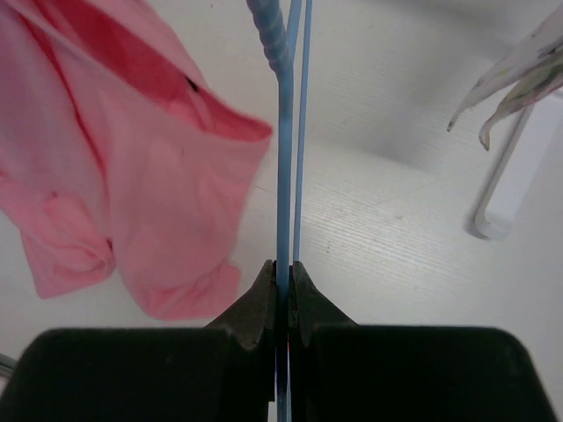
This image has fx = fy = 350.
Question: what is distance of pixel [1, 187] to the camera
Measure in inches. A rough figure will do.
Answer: Approximately 14 in.

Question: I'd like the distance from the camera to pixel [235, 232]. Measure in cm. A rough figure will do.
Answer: Approximately 37 cm.

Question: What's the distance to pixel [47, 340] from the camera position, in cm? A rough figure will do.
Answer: Approximately 3 cm.

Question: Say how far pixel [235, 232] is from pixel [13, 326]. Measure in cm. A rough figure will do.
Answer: Approximately 26 cm.

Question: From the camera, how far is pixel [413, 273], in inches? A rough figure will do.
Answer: Approximately 14 in.

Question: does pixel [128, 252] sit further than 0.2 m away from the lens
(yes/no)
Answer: Yes.

